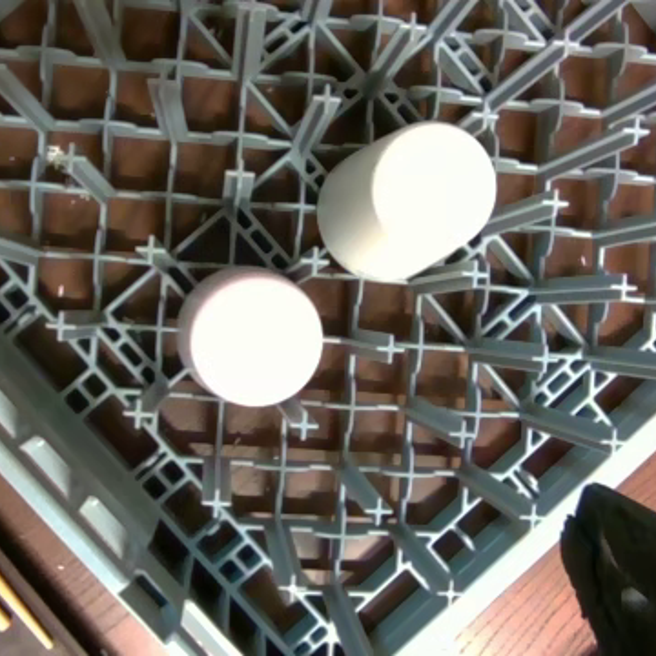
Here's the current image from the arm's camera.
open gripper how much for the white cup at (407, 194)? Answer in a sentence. My estimate is 61 millimeters.
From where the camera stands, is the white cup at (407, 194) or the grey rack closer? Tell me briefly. The white cup, by the look of it.
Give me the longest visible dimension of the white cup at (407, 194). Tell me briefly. around 91 millimeters
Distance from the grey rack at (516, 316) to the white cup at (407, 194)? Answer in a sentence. I get 142 millimeters.
